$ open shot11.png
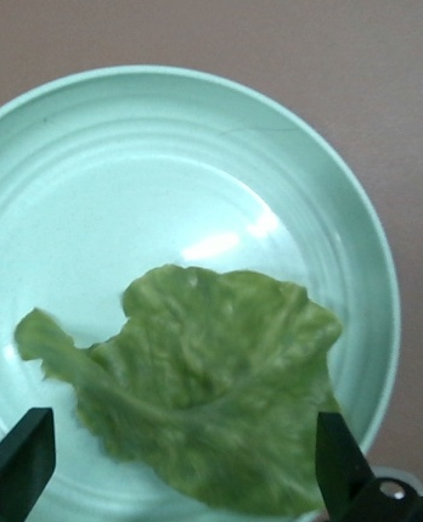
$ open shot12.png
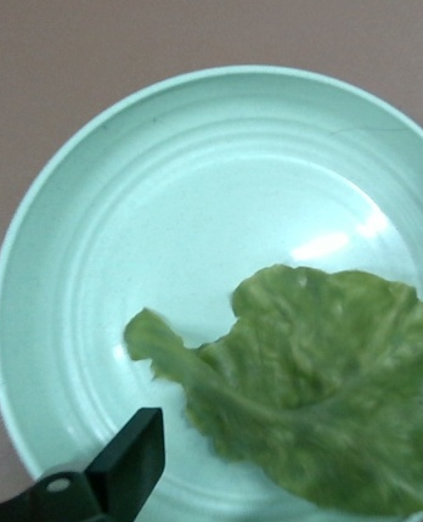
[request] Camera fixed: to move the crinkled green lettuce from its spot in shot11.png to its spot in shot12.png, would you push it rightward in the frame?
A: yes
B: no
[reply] A
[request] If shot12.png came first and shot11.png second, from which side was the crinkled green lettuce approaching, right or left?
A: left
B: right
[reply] B
